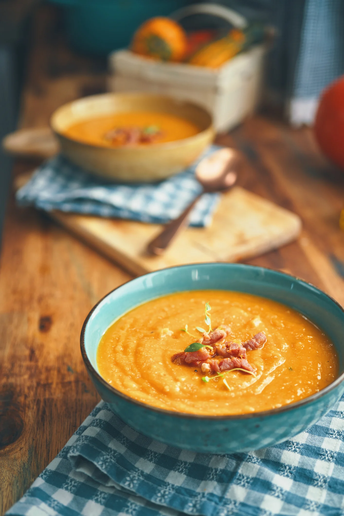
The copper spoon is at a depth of 84cm.
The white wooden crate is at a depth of 98cm.
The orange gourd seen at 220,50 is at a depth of 99cm.
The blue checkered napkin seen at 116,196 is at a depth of 83cm.
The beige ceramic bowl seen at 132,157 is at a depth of 82cm.
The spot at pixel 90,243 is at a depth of 80cm.
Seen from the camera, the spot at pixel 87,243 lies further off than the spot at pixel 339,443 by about 22cm.
